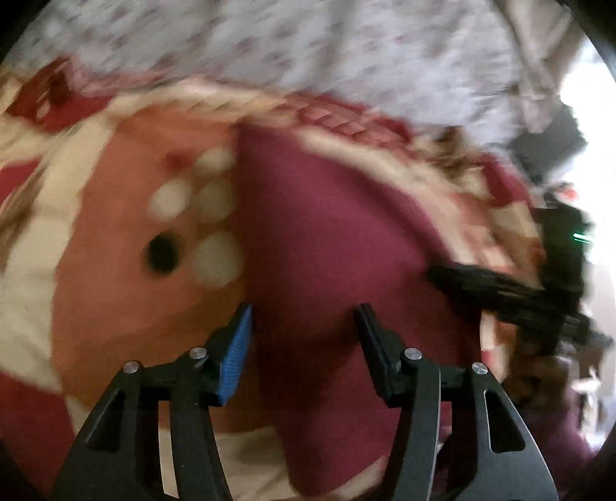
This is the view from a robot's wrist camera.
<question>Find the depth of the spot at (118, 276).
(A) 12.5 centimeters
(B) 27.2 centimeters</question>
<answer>(A) 12.5 centimeters</answer>
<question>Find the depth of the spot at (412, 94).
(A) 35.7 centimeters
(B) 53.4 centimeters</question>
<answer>(A) 35.7 centimeters</answer>
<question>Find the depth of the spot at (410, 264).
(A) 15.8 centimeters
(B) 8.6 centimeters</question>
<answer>(A) 15.8 centimeters</answer>
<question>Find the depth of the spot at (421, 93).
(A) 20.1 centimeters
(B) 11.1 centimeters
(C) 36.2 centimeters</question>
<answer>(C) 36.2 centimeters</answer>
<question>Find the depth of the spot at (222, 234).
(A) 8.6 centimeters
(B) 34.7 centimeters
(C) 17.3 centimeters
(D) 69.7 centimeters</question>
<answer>(C) 17.3 centimeters</answer>
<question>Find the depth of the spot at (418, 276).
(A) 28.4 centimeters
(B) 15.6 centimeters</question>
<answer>(B) 15.6 centimeters</answer>
